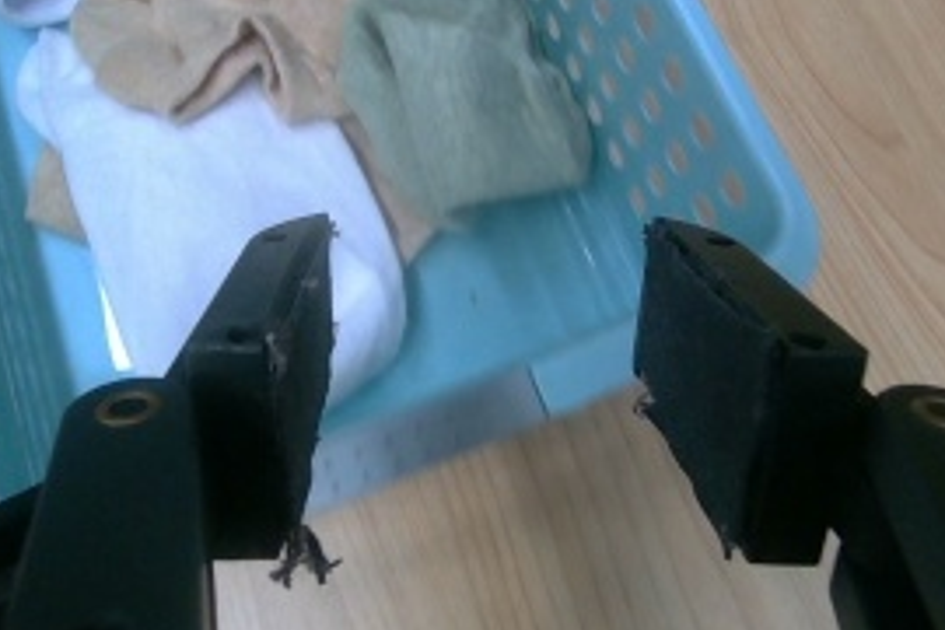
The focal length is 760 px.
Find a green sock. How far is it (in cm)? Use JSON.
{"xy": [460, 89], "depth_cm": 19.1}
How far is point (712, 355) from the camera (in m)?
0.081
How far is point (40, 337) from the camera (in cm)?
23.0
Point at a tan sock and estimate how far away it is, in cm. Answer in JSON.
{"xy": [215, 19], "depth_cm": 23.1}
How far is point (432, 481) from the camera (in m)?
0.219
